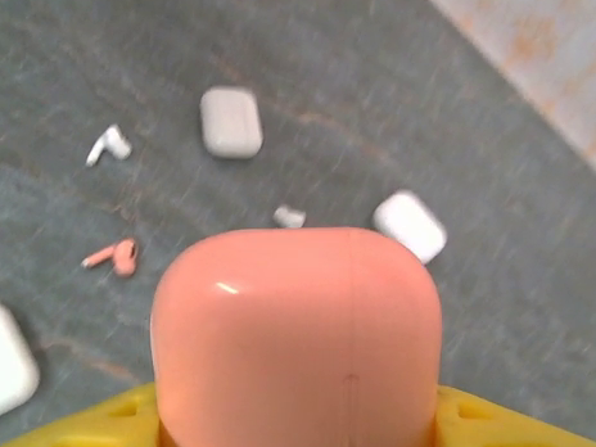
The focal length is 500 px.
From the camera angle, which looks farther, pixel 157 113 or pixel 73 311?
pixel 157 113

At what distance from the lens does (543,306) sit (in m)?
0.435

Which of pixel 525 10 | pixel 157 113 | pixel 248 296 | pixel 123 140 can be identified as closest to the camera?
pixel 248 296

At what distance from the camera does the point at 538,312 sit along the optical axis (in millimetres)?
428

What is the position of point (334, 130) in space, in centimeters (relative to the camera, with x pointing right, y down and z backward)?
(3.2, -8.2, -44.2)

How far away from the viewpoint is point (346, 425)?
7.0cm

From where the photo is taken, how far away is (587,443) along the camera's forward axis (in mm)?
69

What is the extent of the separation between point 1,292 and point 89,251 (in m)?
0.053

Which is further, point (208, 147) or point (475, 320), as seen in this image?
point (475, 320)

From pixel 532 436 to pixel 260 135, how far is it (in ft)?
1.115

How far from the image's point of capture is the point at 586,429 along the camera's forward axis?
390 millimetres

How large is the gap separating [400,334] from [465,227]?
1.307 ft

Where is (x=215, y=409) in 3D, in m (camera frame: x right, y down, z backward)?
(-0.011, 0.026, -0.070)

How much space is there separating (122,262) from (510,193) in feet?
1.200

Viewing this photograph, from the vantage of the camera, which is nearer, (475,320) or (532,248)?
(475,320)

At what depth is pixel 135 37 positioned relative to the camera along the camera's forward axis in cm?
41.2

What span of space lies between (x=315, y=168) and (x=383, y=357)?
35.2 cm

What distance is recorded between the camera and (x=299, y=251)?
0.236 feet

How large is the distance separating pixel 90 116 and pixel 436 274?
0.292 metres

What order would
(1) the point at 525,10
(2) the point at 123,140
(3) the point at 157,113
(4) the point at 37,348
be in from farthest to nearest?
1. (1) the point at 525,10
2. (3) the point at 157,113
3. (2) the point at 123,140
4. (4) the point at 37,348

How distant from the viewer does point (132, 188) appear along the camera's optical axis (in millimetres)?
349

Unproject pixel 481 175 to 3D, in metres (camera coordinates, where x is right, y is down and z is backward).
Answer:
(0.177, -0.047, -0.484)

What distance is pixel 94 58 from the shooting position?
0.388 m
